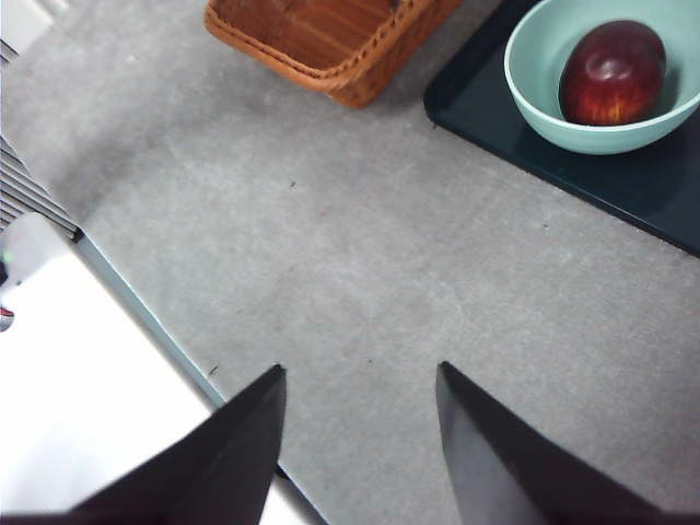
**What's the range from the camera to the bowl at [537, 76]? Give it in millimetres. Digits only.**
340

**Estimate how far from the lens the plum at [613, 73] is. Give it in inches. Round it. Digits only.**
11

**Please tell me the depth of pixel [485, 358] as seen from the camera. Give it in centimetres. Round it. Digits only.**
30

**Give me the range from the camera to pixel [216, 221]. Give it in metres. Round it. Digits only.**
0.41

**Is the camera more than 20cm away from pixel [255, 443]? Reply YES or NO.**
NO

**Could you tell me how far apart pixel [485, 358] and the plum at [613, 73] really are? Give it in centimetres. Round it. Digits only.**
18

